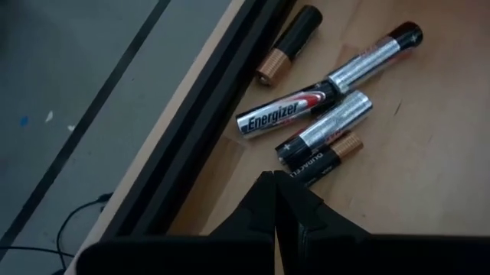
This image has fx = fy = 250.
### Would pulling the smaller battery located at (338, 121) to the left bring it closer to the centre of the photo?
yes

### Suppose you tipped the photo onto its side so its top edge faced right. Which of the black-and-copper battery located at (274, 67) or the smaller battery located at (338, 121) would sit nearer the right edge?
the black-and-copper battery

